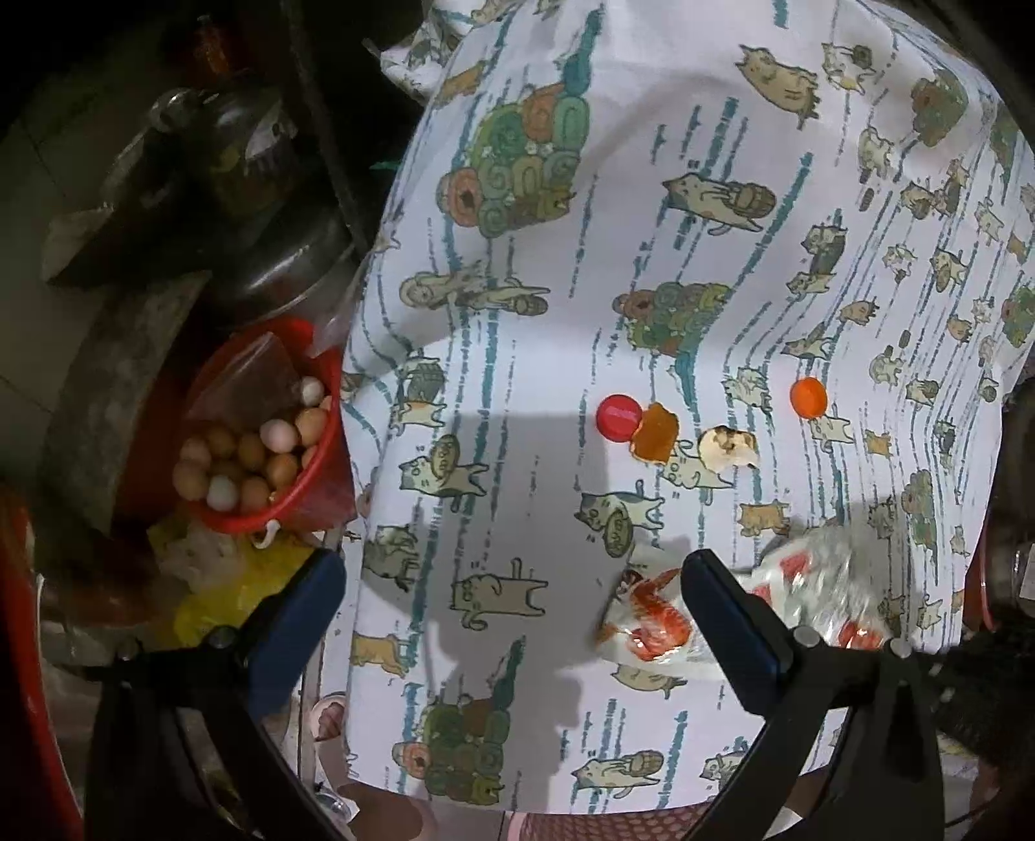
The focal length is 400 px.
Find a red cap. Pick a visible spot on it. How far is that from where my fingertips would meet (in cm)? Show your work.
Where the fingertips would meet: pixel (513, 539), depth ≈ 13.1 cm
Red cap: pixel (620, 413), depth ≈ 23.6 cm
Forward = object depth - fingertip depth = 23.6 - 13.1 = 10.5 cm
Right of the fingertips ≈ 6.5 cm
Down from the fingertips ≈ -4.9 cm
Total distance = sqrt(forward^2 + right^2 + down^2) = sqrt(10.5^2 + 6.5^2 + (-4.9)^2) = 13.3 cm
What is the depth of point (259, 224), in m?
0.261
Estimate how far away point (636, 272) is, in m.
0.192
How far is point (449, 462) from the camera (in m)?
0.236
